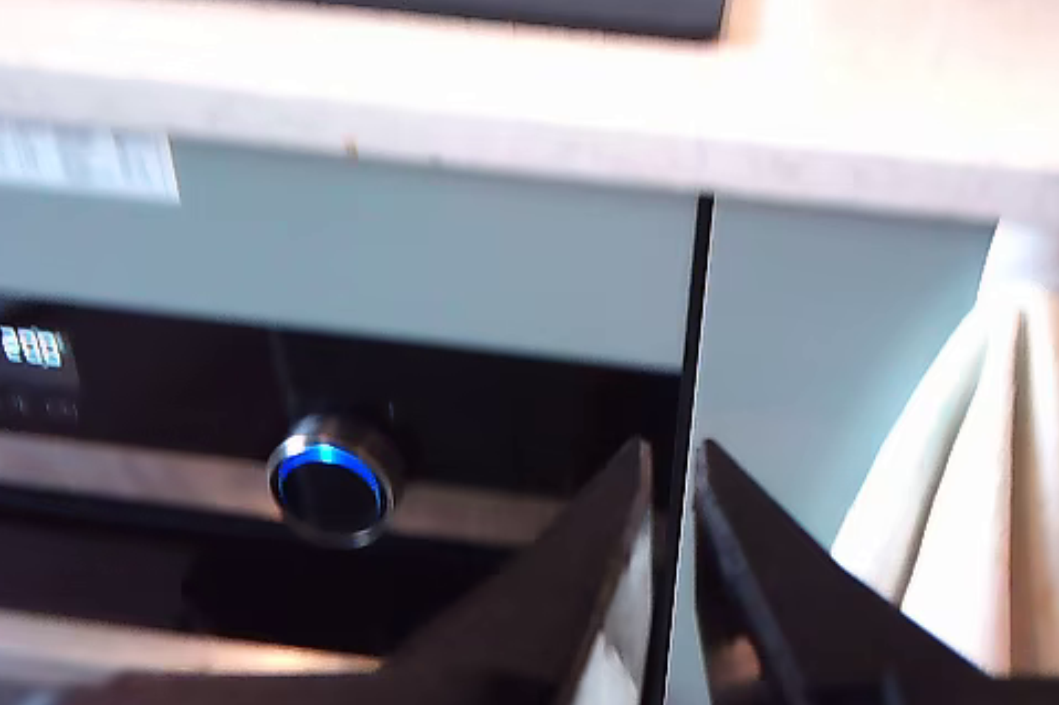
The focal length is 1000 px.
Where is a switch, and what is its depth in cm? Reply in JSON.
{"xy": [334, 480], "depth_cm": 40.2}
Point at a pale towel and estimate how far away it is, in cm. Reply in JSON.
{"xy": [973, 480], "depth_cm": 32.8}
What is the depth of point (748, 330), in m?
0.35
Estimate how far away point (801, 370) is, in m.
0.36
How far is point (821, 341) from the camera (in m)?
0.35
